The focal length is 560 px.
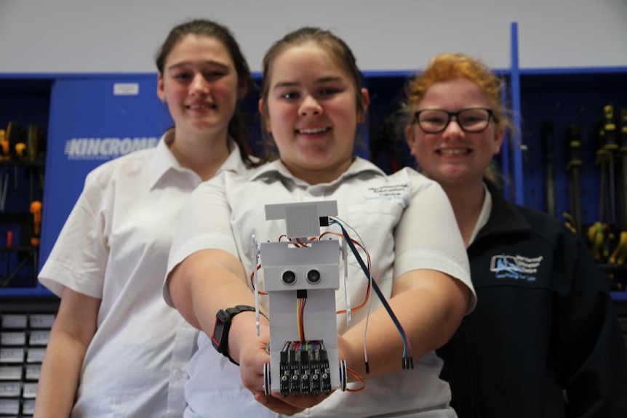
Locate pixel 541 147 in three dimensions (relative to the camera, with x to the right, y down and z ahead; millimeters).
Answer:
(1144, -306, 2805)

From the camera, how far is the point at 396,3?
3516mm

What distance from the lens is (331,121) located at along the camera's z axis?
1262 millimetres

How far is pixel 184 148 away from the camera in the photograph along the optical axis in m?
1.75

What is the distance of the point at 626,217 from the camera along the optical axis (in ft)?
8.33

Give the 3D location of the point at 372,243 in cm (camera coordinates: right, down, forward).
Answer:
(11, 7, 107)

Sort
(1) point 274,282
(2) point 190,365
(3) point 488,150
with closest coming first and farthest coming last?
(1) point 274,282 → (2) point 190,365 → (3) point 488,150

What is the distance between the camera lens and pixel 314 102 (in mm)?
1233

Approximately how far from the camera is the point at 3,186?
2686mm

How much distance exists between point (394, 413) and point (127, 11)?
3283mm

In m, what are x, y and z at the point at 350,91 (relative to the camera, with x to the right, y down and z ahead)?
(0.09, -0.28, 1.31)

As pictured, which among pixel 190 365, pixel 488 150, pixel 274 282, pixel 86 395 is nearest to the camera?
pixel 274 282

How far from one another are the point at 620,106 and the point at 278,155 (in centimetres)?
205

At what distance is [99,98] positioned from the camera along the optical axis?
8.14ft

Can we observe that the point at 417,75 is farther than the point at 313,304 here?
Yes

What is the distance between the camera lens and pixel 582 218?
2709 mm

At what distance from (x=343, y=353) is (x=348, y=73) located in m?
0.75

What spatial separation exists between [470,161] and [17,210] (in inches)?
84.5

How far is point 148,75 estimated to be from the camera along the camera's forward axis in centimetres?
249

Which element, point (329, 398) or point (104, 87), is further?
point (104, 87)

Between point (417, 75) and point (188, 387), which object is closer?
point (188, 387)

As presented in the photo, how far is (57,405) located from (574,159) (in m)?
2.36

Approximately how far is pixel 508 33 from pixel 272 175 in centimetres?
268
